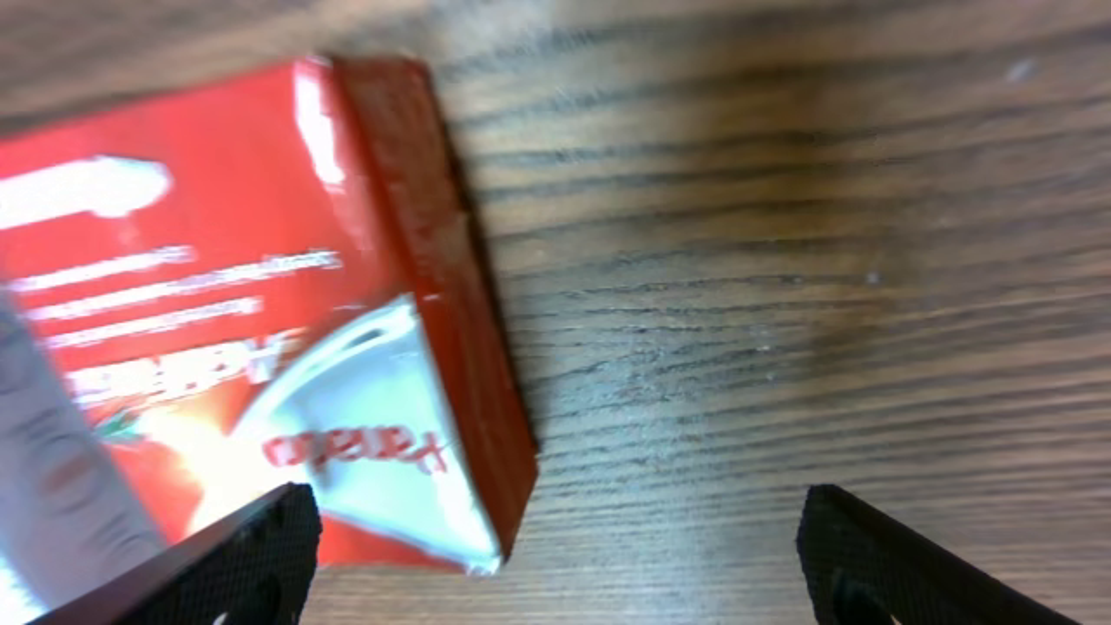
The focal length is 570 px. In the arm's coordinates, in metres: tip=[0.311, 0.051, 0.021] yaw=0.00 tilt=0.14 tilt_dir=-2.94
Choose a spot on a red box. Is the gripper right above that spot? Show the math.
Red box: at (261, 313)
Going straight down, the gripper lands at: (570, 410)
Gap right in the image ≈ -0.047 m
Gap up in the image ≈ 0.033 m
Image right, in the arm's axes = (cos(yaw), sin(yaw)) = (cos(0.00), sin(0.00)) = (1.000, 0.000)
Image up, in the arm's axes = (-sin(yaw), cos(yaw)) = (0.000, 1.000)
Move = gap right · image right + gap up · image up = -0.047 · (1.000, 0.000) + 0.033 · (0.000, 1.000) = (-0.047, 0.033) m
Goal = tip + move = (0.311, 0.051) + (-0.047, 0.033) = (0.264, 0.084) m
Length of the move = √((-0.047)² + 0.033²) = 0.057 m
Lined up (within 0.02 m)? 0.057 ≥ 0.02, so no
